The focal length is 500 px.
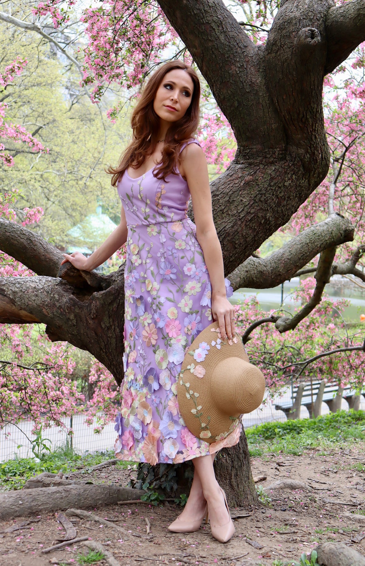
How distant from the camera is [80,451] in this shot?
5.12 metres

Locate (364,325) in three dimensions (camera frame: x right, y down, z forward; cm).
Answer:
(491, 114, 1352)

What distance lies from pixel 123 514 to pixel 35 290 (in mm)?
1048

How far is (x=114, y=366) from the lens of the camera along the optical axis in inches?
93.7

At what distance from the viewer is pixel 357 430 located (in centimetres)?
533

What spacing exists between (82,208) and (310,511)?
49.8 feet

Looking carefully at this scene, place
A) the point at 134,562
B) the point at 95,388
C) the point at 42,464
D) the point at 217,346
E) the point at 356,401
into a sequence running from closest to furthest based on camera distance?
1. the point at 134,562
2. the point at 217,346
3. the point at 42,464
4. the point at 95,388
5. the point at 356,401

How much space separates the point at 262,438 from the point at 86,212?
41.1 feet

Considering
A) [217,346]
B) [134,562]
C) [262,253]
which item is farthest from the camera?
[262,253]

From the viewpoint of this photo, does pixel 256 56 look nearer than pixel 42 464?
Yes

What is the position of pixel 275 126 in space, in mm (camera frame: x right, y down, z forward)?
(406, -682, 2184)

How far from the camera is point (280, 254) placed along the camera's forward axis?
3.25 meters

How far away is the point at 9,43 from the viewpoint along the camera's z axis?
42.9ft

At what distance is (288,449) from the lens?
4496 millimetres

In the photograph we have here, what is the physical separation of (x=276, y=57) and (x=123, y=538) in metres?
1.94

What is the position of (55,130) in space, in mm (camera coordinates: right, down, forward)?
(-3897, -4670, 15344)

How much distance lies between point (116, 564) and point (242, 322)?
16.6 ft

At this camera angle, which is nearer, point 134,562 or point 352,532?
point 134,562

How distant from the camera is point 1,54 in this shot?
1289 centimetres

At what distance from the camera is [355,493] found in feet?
10.3

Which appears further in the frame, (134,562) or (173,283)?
(173,283)

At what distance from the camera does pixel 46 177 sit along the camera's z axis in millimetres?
15438

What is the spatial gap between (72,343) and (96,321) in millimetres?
225
